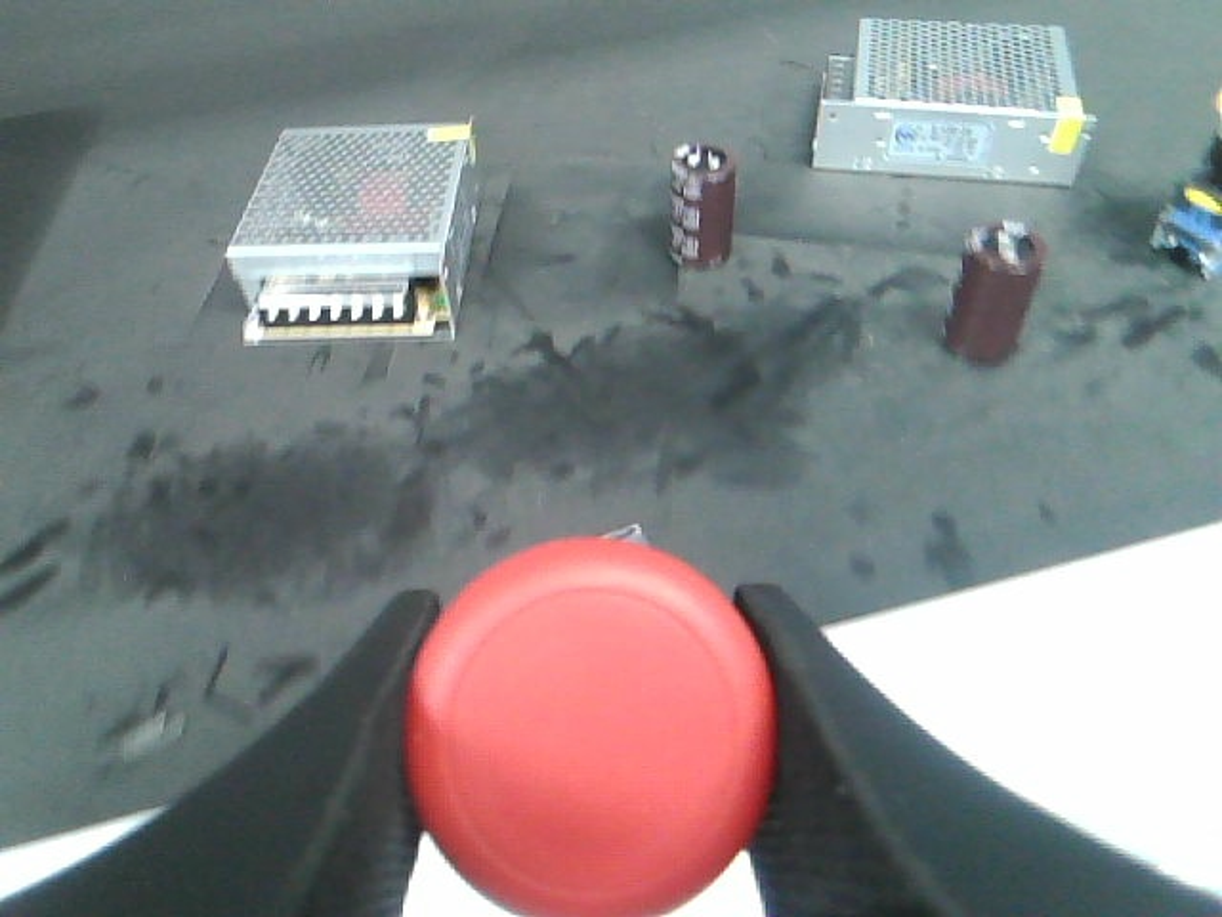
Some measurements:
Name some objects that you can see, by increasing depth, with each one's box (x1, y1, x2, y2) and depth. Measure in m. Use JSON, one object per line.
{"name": "dark red cylinder", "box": [945, 222, 1046, 365], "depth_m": 0.364}
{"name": "dark red cylinder", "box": [670, 143, 737, 267], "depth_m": 0.421}
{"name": "silver metal power supply", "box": [227, 122, 477, 344], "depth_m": 0.425}
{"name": "silver metal power supply", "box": [813, 19, 1096, 185], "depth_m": 0.479}

